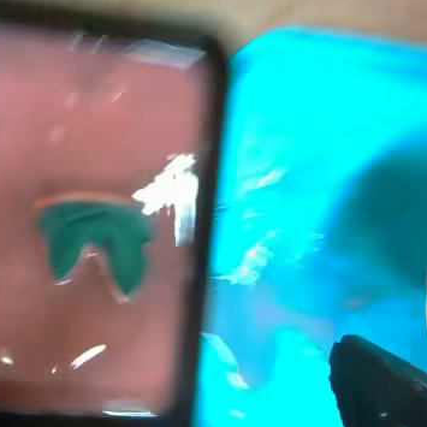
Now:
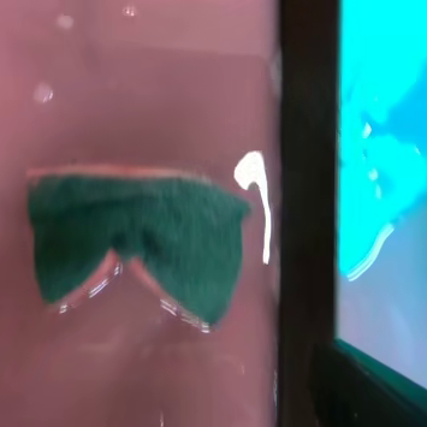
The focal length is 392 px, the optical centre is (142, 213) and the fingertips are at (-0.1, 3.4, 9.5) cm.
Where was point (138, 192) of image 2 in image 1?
[103, 210]
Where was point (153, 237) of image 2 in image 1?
[109, 237]
